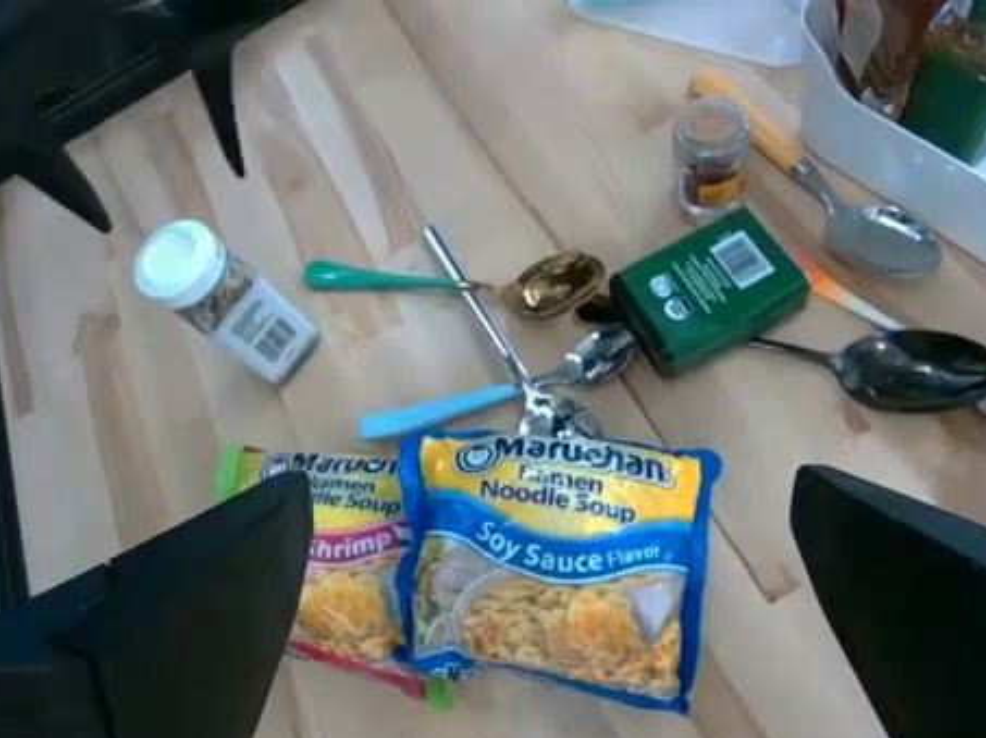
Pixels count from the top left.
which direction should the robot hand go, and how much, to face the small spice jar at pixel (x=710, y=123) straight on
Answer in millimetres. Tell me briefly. Roughly 95 millimeters to the right and 55 millimeters up.
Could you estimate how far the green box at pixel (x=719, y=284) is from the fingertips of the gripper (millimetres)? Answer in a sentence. It measures 268 millimeters.
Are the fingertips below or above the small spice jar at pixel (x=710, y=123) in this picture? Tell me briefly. In the picture, the fingertips are below the small spice jar at pixel (x=710, y=123).
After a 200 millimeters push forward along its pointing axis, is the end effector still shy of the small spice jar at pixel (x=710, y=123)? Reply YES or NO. YES.
